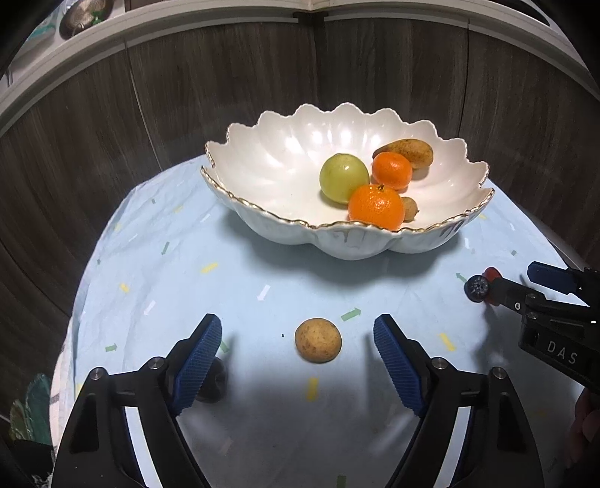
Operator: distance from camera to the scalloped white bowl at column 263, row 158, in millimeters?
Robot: 269 mm.
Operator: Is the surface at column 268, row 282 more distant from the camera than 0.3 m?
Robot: No.
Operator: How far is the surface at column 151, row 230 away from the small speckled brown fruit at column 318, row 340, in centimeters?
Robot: 22.3 cm.
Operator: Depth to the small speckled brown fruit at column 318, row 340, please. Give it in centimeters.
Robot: 12.1 cm.
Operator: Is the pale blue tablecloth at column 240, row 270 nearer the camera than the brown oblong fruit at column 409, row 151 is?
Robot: Yes.
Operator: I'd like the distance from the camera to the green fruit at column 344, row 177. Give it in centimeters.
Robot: 19.3 cm.
